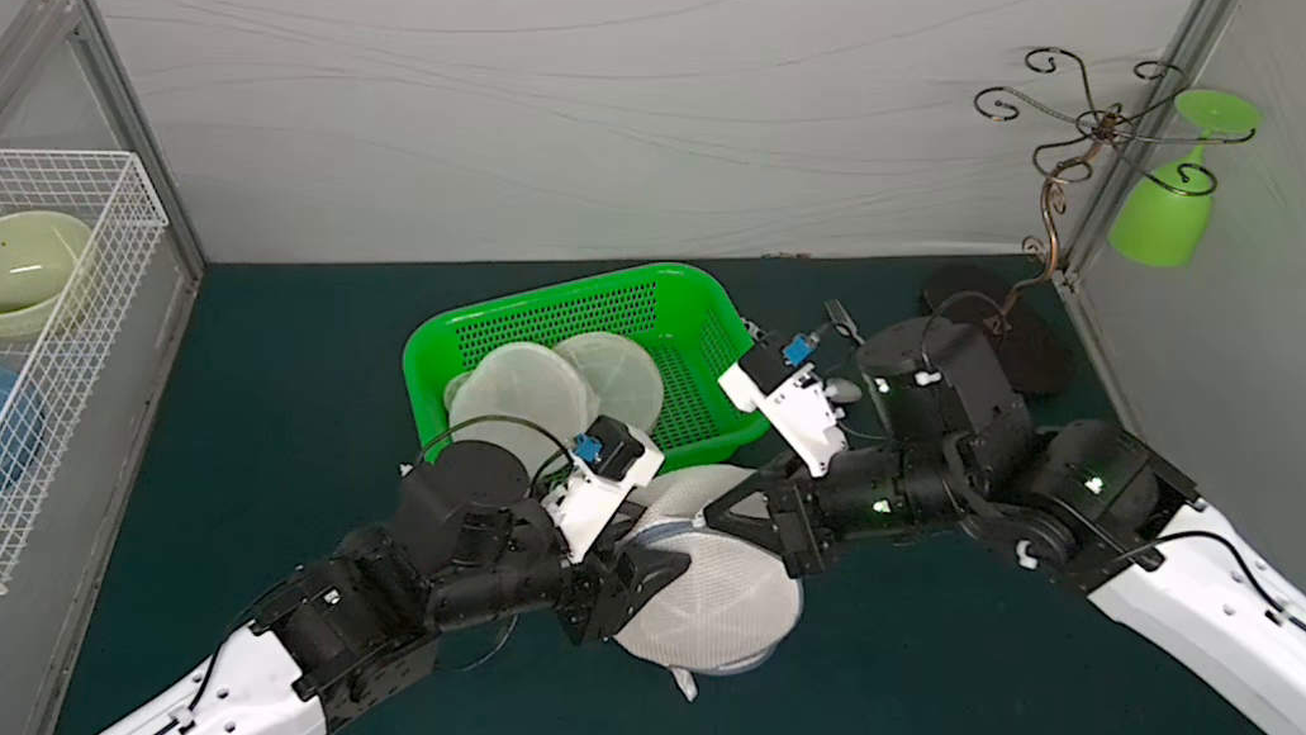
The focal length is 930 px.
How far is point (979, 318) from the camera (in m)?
1.163
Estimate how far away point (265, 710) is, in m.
0.478
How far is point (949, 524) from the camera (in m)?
0.539
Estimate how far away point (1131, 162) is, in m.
1.126
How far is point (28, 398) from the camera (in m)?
0.629
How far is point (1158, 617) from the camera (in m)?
0.448
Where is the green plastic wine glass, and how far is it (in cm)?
(1166, 219), 96.6 cm
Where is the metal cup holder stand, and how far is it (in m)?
(1111, 124), 0.918 m
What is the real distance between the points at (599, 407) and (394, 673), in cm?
54.0
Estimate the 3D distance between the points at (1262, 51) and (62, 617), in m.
1.366
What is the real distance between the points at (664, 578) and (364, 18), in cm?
69.4
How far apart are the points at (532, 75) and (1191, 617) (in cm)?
86.8
